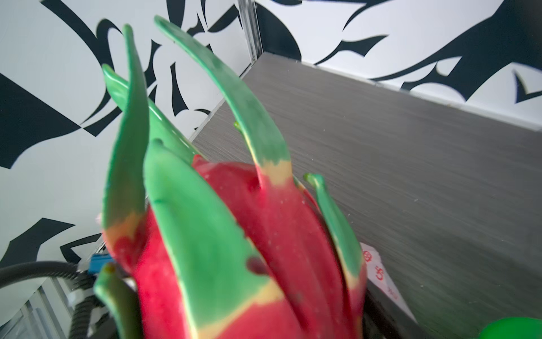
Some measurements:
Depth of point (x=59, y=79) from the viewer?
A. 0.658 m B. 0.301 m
B. 0.301 m
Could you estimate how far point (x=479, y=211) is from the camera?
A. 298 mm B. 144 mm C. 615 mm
A. 298 mm
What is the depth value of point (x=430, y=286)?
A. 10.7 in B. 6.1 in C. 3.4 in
A. 10.7 in
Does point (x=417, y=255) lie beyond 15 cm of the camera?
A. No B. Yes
B. Yes
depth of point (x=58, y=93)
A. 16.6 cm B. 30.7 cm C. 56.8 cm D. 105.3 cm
B. 30.7 cm
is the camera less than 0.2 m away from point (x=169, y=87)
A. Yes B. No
B. No
